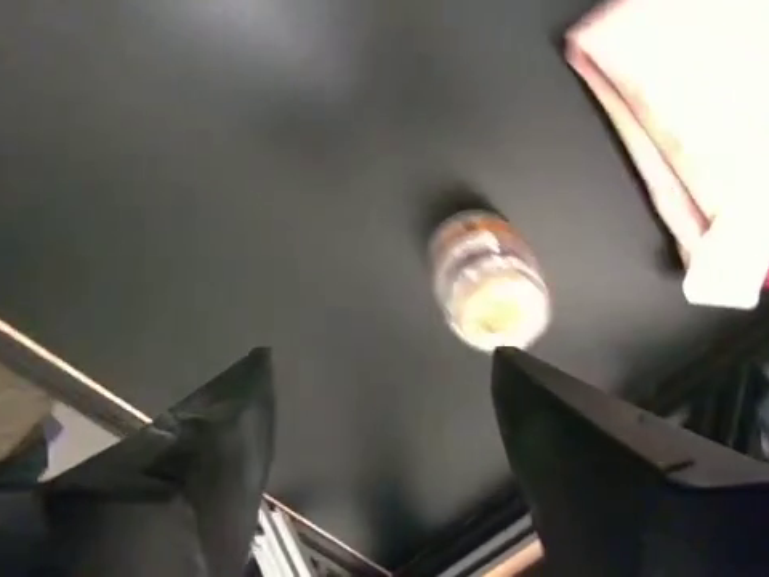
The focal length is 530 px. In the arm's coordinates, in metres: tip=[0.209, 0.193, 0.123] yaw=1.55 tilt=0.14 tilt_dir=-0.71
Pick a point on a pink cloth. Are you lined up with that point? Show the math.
Pink cloth: pixel (736, 145)
Where the gripper would land: (400, 189)
Gap right in the picture: about 0.128 m
Gap up in the picture: about 0.025 m
Picture right, in the arm's axes = (cos(yaw), sin(yaw)) = (cos(1.55), sin(1.55)) = (0.021, 1.000)
Picture up, in the arm's axes = (-sin(yaw), cos(yaw)) = (-1.000, 0.021)
Move = gap right * picture right + gap up * picture up = 0.128 * (0.021, 1.000) + 0.025 * (-1.000, 0.021) = (-0.022, 0.129) m
Target = tip + move = (0.209, 0.193) + (-0.022, 0.129) = (0.187, 0.322) m
Length of the move = sqrt((-0.022)^2 + 0.129^2) = 0.131 m
Lined up (within 0.02 m)? 0.131 >= 0.02, so no
